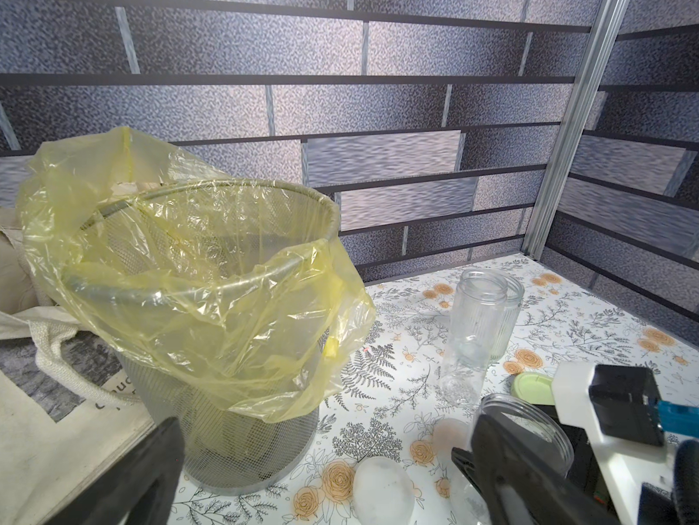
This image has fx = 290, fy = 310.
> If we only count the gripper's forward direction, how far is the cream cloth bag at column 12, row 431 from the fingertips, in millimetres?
119 mm.
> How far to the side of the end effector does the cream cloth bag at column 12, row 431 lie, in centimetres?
Close to 29.7 cm left.
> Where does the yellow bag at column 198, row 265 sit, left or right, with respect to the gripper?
I'm going with left.
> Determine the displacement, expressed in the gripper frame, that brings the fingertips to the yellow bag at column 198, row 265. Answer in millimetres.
It's 156 mm left, 83 mm down and 264 mm forward in the gripper's frame.
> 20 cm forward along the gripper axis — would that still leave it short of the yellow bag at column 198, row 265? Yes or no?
Yes.
